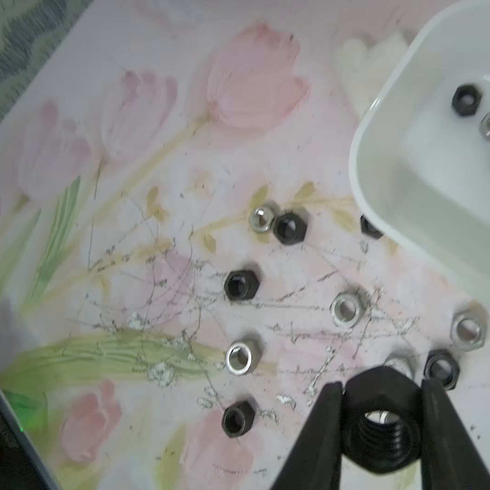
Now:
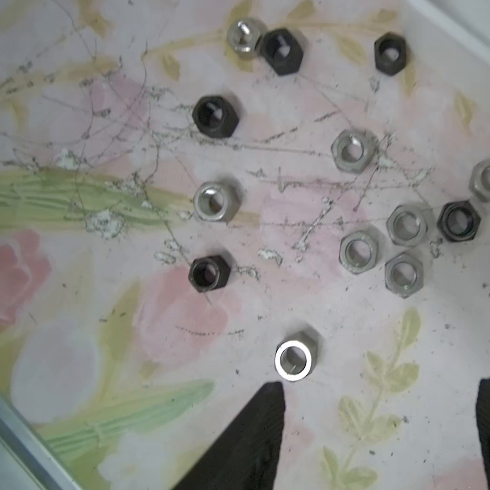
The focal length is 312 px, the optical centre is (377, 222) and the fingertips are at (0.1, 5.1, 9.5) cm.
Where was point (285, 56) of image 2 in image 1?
[293, 231]
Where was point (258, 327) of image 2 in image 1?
[277, 466]
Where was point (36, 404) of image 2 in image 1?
out of view
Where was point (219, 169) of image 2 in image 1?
[245, 325]
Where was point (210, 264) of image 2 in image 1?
[238, 413]
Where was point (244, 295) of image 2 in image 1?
[266, 437]
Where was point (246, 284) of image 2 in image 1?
[268, 426]
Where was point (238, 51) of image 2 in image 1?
[257, 231]
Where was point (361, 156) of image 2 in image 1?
[353, 315]
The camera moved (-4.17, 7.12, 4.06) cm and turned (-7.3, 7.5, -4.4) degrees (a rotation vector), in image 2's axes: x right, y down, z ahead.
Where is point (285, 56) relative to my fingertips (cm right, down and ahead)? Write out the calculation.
In image 1: (293, 231)
Lens distortion: small, but non-square pixels can throw off triangulation
Depth by eye ~ 19.9 cm
Right of the camera ~ -5.9 cm
Down from the camera ~ -9.9 cm
Offset = (right, down, depth) - fingertips = (-5.9, -9.9, 19.9) - (0.1, 5.1, 9.5) = (-6.0, -15.0, 10.4) cm
Is that point where the fingertips would close? no
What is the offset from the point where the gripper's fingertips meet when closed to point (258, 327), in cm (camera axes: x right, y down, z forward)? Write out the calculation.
In image 1: (277, 466)
Lens distortion: small, but non-square pixels can throw off triangulation
Depth by eye ~ 20.4 cm
Right of the camera ~ -7.8 cm
Down from the camera ~ 6.4 cm
Offset = (right, down, depth) - fingertips = (-7.8, 6.4, 20.4) - (0.1, 5.1, 9.5) = (-7.9, 1.3, 10.9) cm
Is that point where the fingertips would close? no
